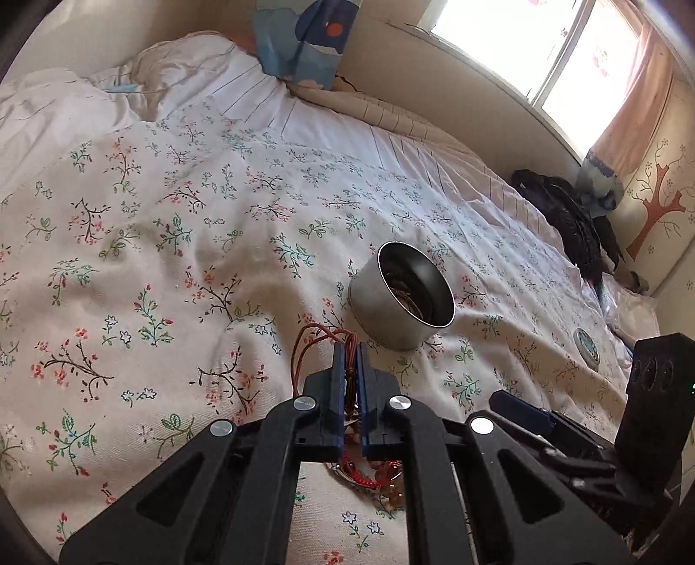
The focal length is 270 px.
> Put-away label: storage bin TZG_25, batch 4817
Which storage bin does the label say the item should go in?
The label says it should go in storage bin TZG_25.
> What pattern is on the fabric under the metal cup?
It has small sprigs of leaves and flowers in green, red, blue and dark brown.
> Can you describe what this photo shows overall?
A black gripper reaches over a pale, patterned cover, with reddish-brown cords or strands between its jaws. A shiny metal cup lies tipped on its side nearby, with more items on the cover beneath the gripper. In the background there are a bright window, curtains, a dark bundle and a tree painted on the wall.
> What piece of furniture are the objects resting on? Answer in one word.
Bed
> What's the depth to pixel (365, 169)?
49.4cm
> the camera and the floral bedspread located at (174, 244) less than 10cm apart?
no
